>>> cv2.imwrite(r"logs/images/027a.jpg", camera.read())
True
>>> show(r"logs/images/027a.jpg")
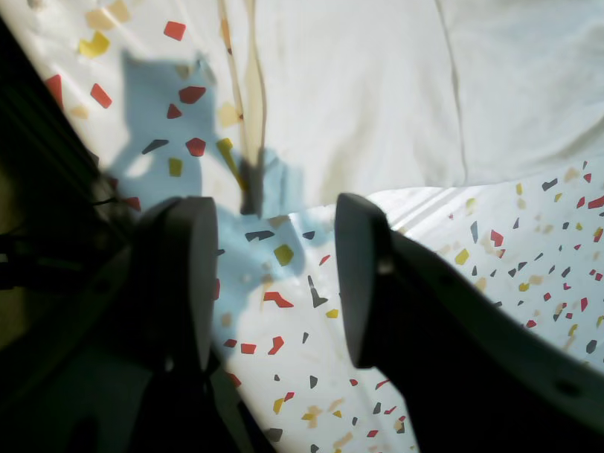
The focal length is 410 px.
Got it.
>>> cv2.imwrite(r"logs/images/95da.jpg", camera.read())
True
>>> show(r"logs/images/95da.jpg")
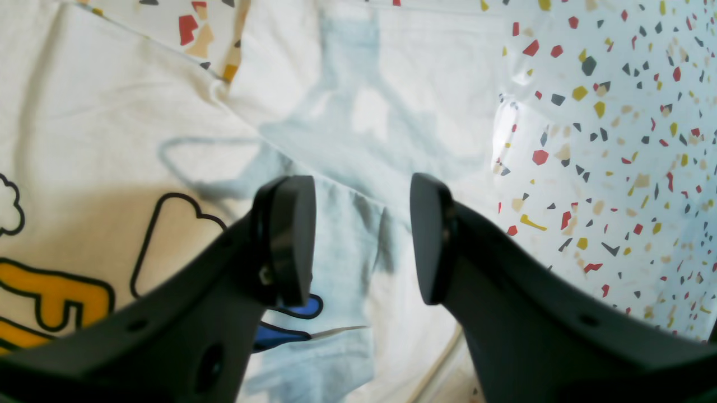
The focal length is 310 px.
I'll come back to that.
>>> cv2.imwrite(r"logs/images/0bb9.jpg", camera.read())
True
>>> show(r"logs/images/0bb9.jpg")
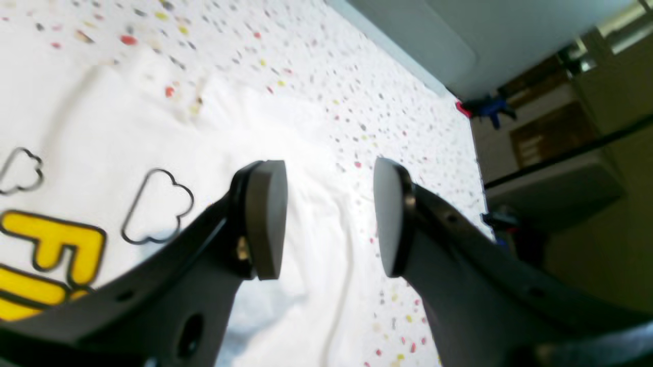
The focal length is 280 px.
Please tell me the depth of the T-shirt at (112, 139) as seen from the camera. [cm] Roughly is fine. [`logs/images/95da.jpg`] 17cm.
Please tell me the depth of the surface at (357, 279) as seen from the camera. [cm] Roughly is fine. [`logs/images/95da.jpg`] 22cm.
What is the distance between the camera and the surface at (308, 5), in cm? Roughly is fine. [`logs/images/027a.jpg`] 20cm.
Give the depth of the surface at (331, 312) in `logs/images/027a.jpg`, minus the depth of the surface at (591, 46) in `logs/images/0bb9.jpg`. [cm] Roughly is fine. -122cm.
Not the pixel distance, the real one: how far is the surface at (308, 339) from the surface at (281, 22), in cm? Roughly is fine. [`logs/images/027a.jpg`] 18cm.
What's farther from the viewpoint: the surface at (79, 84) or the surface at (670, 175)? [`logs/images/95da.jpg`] The surface at (670, 175).
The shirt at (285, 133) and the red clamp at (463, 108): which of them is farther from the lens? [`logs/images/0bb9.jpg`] The red clamp.
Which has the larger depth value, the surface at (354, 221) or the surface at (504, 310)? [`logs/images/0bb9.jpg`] The surface at (354, 221).
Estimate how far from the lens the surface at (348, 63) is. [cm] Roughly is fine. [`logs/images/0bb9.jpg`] 52cm.
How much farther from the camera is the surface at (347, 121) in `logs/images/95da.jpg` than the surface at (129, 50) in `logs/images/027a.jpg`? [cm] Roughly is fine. 3cm.
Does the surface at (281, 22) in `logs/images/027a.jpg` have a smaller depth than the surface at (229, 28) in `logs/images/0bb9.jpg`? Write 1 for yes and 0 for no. 1
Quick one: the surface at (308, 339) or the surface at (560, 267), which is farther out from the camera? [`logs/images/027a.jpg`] The surface at (560, 267).
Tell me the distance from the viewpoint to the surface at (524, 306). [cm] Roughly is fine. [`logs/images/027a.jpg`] 35cm.
